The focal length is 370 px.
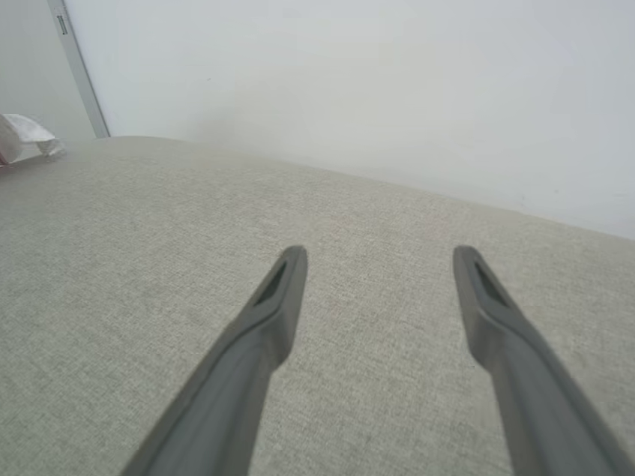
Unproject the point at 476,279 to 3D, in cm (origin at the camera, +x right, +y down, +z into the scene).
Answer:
(3.9, 1.0, 8.4)

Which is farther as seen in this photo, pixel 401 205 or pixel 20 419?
pixel 401 205

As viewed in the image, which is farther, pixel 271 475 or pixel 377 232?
pixel 377 232

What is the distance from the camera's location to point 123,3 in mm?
731

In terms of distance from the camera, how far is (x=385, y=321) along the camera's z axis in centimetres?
21.2

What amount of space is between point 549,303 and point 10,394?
11.95 inches

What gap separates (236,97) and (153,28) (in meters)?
0.213

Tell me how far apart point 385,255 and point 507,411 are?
0.674 ft

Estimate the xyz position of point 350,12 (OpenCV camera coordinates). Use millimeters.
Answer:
(45, -309, 492)

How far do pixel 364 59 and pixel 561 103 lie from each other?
269 millimetres

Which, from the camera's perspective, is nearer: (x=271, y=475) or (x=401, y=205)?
(x=271, y=475)

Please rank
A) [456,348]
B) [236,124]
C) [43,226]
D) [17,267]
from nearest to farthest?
[456,348], [17,267], [43,226], [236,124]

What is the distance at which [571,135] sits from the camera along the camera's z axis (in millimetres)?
400

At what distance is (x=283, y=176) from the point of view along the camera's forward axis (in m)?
0.426

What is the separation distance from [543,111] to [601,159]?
92 mm

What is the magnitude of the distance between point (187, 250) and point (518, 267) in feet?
0.803

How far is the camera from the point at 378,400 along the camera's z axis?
172 millimetres

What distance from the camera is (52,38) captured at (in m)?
0.846

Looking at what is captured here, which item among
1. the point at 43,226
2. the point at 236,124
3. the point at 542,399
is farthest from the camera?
the point at 236,124

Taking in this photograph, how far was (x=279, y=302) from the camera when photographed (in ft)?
0.286

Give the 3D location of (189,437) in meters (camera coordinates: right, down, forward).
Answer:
(-0.020, 0.032, 0.062)

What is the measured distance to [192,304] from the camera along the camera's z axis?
0.241 m

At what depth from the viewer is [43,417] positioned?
0.190 metres
